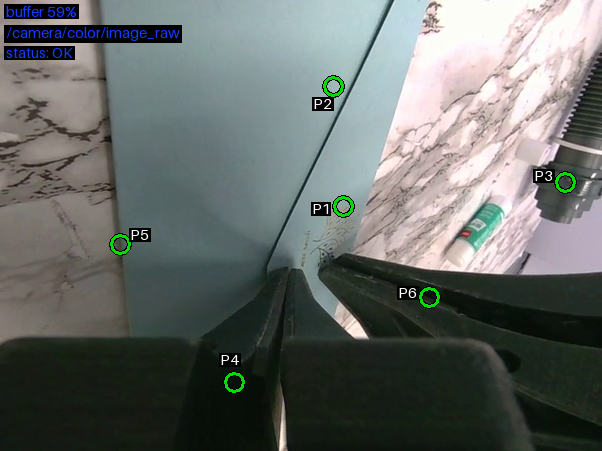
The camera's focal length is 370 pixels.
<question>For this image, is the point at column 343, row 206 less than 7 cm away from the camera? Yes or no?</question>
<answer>no</answer>
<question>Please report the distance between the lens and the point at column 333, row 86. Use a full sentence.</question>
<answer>Relative to the camera, the point at column 333, row 86 sits at a depth of 12.0 cm.</answer>
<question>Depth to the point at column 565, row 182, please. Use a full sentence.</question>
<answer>From the lens, the point at column 565, row 182 is about 37.1 cm away.</answer>
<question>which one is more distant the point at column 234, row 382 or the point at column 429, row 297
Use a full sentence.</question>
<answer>For the point at column 234, row 382 versus the point at column 429, row 297, the deeper object is the point at column 429, row 297.</answer>
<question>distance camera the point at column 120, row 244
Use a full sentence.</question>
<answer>The point at column 120, row 244 is at a depth of 9.5 cm.</answer>
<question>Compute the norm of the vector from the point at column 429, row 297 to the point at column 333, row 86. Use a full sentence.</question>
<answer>The estimated distance from the point at column 333, row 86 to the point at column 429, row 297 is 8.8 cm.</answer>
